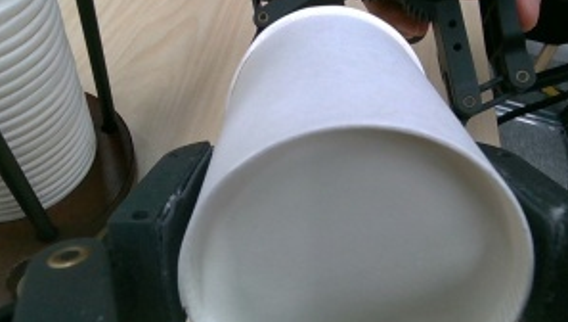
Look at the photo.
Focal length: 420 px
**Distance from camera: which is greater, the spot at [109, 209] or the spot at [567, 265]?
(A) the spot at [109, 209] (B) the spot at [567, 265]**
A

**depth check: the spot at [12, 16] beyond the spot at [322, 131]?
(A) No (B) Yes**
B

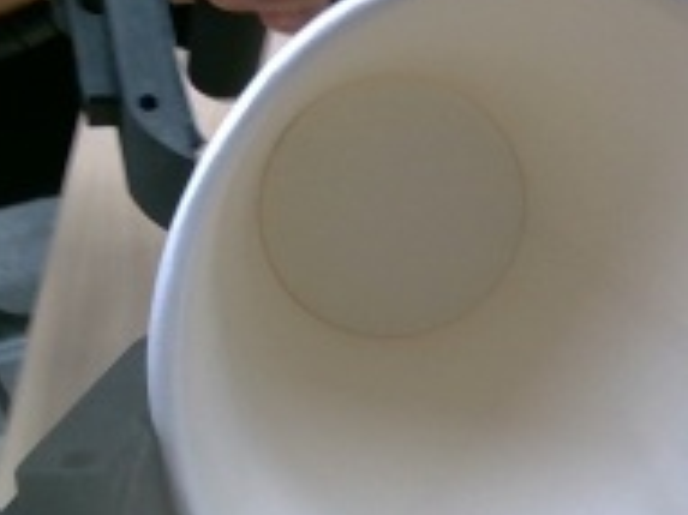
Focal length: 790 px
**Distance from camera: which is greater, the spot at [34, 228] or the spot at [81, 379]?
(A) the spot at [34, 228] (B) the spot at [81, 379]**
A

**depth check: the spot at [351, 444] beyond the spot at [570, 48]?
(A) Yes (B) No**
A

